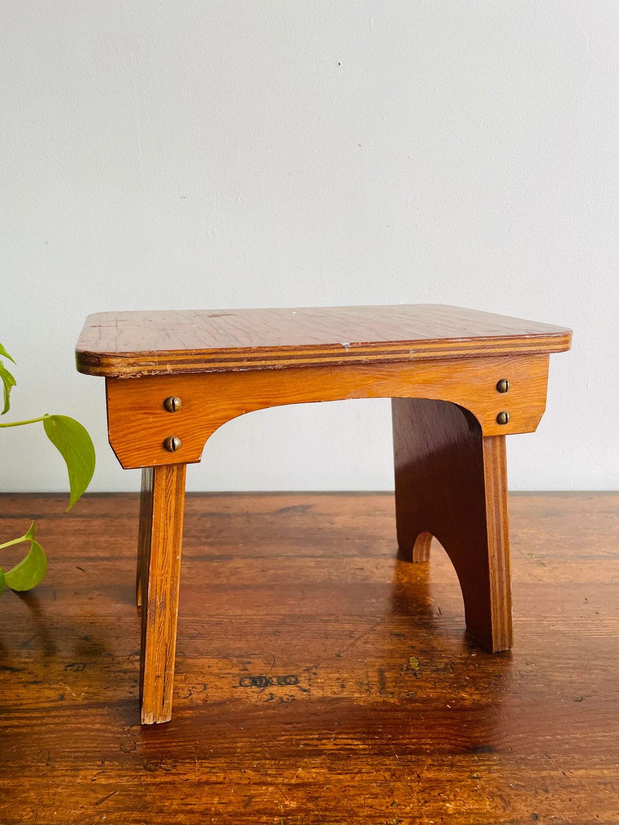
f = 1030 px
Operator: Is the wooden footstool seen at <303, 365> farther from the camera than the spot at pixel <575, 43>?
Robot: No.
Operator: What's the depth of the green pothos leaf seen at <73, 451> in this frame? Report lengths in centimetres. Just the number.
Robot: 74.4
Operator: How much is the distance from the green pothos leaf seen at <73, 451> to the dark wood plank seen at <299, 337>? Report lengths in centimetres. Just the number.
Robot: 18.5
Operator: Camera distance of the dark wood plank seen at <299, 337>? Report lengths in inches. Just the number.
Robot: 27.9
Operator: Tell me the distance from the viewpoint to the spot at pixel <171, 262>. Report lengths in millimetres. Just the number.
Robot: 1092
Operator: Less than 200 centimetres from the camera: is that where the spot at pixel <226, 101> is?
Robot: Yes.
